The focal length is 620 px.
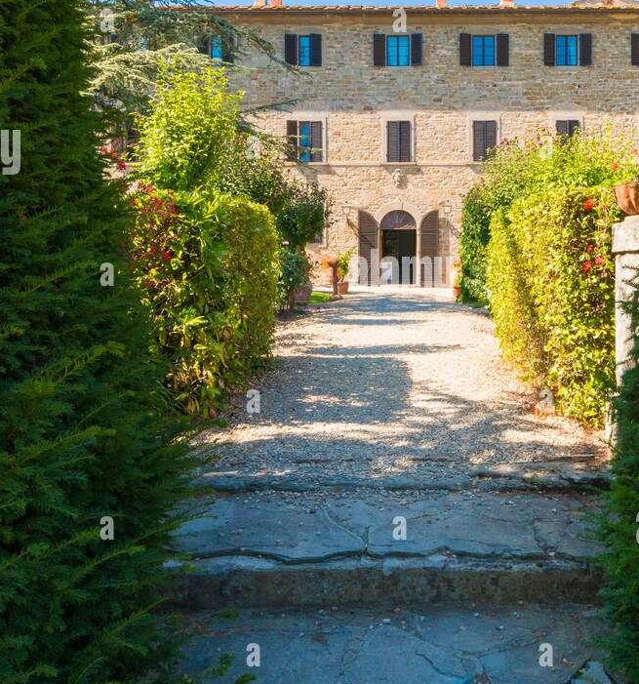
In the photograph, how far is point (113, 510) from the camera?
79.7 inches

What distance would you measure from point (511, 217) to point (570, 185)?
174 cm

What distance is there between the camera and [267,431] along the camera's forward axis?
505cm

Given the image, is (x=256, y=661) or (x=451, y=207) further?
(x=451, y=207)

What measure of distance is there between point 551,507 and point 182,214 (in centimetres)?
355

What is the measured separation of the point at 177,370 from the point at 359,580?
9.49 ft

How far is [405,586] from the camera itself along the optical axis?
2.71m

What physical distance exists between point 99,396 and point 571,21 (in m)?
24.1

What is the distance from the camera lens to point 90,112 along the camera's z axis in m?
2.07

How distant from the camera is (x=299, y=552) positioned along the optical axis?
287 centimetres

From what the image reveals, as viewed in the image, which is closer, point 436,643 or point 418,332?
point 436,643

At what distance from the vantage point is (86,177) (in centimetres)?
204

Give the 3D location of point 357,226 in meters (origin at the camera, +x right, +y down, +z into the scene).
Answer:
(1.54, -4.32, 22.82)

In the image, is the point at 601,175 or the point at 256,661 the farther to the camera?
the point at 601,175

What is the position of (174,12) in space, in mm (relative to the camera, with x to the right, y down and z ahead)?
(-1975, -4652, 8872)

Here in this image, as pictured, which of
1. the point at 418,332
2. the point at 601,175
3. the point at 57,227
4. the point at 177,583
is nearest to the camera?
the point at 57,227

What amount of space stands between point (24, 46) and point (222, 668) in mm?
1923

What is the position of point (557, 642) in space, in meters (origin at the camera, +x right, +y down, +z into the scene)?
(0.94, 1.17, 2.35)

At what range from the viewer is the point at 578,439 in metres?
4.43

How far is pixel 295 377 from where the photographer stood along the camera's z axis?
6977 millimetres

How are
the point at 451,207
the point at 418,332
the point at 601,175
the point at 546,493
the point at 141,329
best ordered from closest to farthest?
the point at 141,329, the point at 546,493, the point at 601,175, the point at 418,332, the point at 451,207

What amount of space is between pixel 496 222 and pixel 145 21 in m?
5.58

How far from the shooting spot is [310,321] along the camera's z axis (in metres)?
11.5
